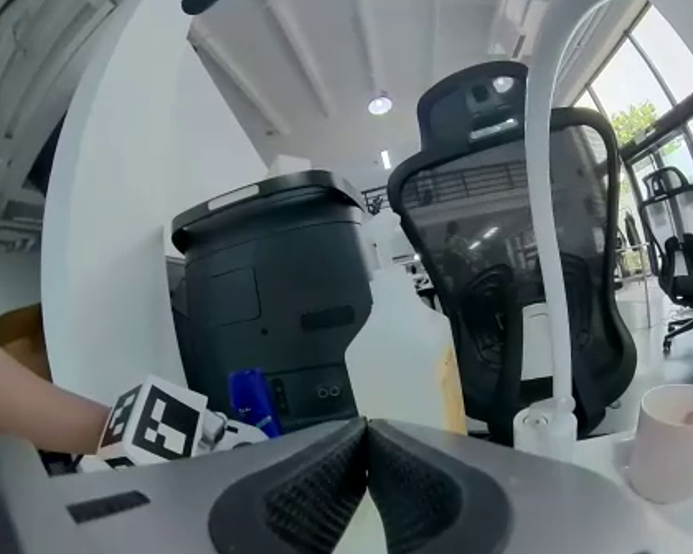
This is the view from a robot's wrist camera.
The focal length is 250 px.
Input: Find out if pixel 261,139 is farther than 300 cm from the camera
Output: Yes
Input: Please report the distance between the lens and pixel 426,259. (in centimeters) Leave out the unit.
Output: 57.1
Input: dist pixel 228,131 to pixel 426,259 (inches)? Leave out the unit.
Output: 121.4
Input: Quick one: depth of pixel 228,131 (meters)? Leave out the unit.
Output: 2.615
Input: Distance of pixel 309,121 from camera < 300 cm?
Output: No
